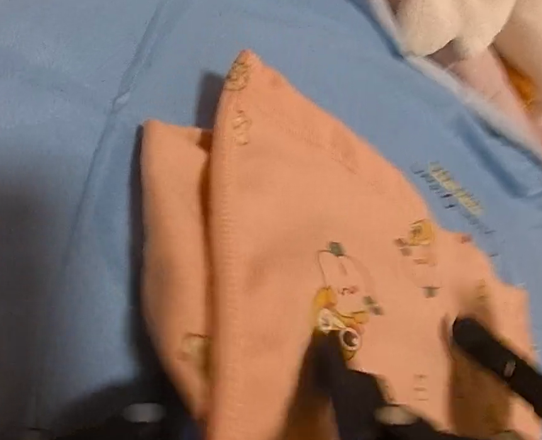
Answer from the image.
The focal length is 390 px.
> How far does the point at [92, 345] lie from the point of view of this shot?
8.9 cm
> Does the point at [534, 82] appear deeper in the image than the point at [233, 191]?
yes
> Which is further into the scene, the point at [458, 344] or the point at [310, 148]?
the point at [458, 344]
